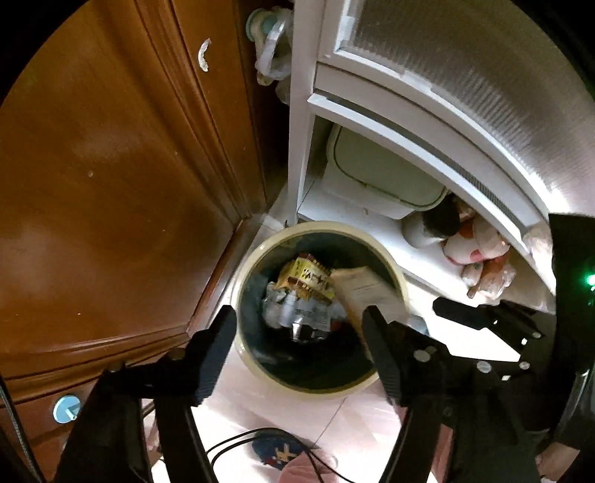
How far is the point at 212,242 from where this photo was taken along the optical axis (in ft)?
1.034

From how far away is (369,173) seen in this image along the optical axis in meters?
0.272

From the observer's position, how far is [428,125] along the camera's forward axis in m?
0.128

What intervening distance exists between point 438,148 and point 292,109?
13.0 cm

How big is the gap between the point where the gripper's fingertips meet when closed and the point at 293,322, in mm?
311

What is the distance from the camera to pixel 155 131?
4.65 inches

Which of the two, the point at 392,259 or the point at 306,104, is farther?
the point at 392,259

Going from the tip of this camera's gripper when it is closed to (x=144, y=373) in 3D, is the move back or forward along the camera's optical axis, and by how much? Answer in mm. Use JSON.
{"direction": "back", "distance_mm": 67}

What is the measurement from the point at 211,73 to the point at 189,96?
0.025 meters

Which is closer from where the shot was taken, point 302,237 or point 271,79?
point 271,79

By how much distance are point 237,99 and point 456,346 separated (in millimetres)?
747

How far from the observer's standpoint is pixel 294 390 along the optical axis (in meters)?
0.254

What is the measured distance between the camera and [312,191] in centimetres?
43.2

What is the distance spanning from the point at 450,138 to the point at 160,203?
236 millimetres

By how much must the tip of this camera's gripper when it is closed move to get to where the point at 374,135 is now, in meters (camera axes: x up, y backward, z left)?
(0.126, -0.025, -0.061)

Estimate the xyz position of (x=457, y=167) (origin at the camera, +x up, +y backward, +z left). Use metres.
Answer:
(0.070, -0.146, -0.133)

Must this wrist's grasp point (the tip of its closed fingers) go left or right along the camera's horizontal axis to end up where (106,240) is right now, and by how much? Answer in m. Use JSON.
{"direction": "left", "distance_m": 0.133}

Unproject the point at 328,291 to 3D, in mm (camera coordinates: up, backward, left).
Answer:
(-76, -430, -60)

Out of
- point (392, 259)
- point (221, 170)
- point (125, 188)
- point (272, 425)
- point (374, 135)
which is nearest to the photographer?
point (125, 188)

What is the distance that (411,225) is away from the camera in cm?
39.4

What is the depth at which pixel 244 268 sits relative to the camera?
0.275m

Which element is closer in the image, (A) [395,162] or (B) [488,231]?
(A) [395,162]

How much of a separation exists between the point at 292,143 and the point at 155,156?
148 mm

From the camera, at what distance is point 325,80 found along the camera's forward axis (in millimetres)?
135

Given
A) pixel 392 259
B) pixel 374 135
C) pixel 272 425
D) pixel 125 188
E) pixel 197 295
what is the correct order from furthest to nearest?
pixel 272 425 → pixel 197 295 → pixel 392 259 → pixel 374 135 → pixel 125 188

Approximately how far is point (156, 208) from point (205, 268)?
0.583 feet

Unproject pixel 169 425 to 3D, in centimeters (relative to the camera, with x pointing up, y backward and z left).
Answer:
(-5.1, -4.4, 3.7)
